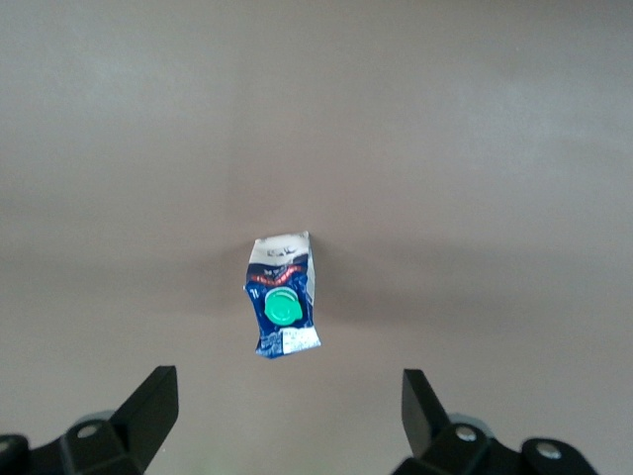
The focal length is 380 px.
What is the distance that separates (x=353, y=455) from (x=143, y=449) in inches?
23.44

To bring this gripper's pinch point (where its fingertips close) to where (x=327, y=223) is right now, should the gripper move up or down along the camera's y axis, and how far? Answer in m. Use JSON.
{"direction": "up", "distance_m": 0.082}

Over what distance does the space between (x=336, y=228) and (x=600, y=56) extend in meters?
0.42

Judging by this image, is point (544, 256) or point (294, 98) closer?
point (294, 98)

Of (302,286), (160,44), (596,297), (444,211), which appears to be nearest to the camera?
(302,286)

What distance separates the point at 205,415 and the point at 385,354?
0.30 m

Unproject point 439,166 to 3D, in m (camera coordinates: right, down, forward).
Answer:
(0.165, -0.099, 0.523)

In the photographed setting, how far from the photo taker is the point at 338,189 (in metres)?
0.52

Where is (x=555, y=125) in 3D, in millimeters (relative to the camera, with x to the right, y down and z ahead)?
(323, -156, 519)

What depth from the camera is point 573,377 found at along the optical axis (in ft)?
2.03

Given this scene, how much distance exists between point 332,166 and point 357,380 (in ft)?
1.08

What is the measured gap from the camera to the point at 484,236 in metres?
0.55

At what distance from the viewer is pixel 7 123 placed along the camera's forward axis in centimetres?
47.9

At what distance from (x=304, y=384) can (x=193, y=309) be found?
0.20m

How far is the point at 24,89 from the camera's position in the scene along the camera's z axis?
1.544 feet

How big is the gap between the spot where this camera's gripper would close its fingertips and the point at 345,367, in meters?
0.45

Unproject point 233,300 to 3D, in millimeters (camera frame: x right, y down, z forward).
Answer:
(-123, 88, 552)

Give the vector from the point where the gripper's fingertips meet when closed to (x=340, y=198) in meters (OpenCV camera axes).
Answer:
(0.041, -0.115, 0.362)

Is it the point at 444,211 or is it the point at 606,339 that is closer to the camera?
the point at 444,211

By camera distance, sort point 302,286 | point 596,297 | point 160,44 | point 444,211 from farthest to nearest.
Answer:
point 596,297 → point 444,211 → point 160,44 → point 302,286

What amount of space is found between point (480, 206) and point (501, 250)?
0.253 feet

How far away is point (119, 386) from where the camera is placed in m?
0.57

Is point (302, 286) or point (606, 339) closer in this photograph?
point (302, 286)

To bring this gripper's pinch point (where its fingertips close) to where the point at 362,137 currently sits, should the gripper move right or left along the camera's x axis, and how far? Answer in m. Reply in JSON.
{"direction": "right", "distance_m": 0.069}

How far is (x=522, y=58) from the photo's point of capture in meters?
0.50

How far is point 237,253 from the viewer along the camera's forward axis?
1.759 feet

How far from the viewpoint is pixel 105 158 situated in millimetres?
496
